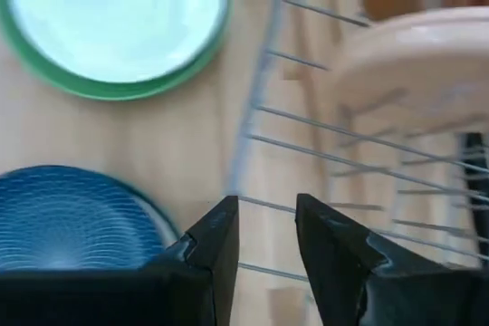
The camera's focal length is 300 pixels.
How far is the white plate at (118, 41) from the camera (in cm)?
32.3
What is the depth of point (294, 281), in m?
0.341
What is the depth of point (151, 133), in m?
0.344
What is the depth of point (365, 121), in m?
0.375
